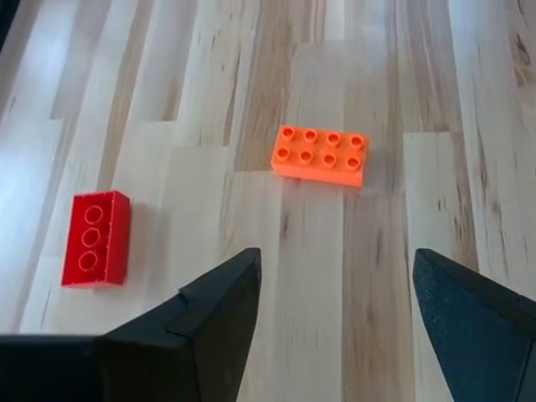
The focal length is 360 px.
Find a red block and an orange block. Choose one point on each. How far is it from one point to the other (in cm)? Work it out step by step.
Red block: at (96, 237), depth ≈ 24.8 cm
Orange block: at (319, 155), depth ≈ 24.8 cm
Gap across the image ≈ 16.4 cm
Depth gap = 24.8 - 24.8 = 0.0 cm
Total distance = sqrt(gap across the image^2 + depth gap^2) = sqrt(16.4^2 + 0.0^2) = 16.4 cm
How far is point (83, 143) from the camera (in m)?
0.294
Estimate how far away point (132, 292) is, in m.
0.251
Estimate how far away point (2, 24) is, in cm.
34.2
